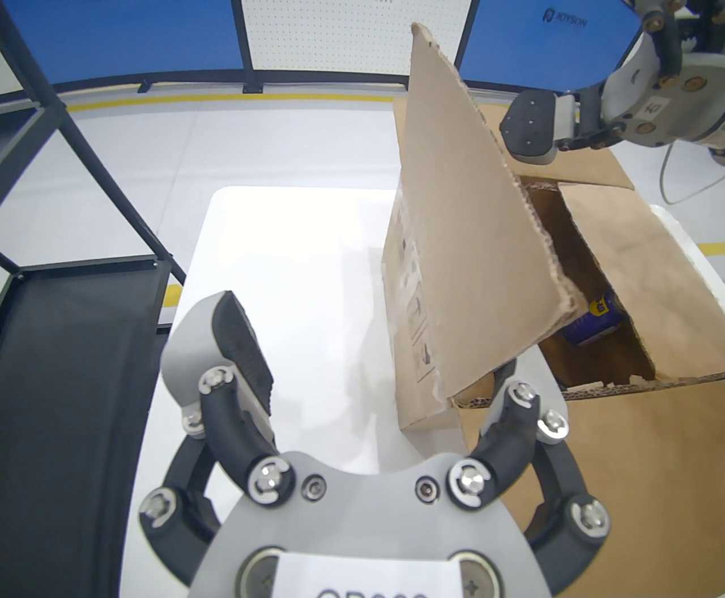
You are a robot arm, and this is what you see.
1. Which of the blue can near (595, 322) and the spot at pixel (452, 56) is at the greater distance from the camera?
the spot at pixel (452, 56)
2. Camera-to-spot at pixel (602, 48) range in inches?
roughly 72.7 in
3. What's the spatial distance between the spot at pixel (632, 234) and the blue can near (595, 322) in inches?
roughly 4.4 in
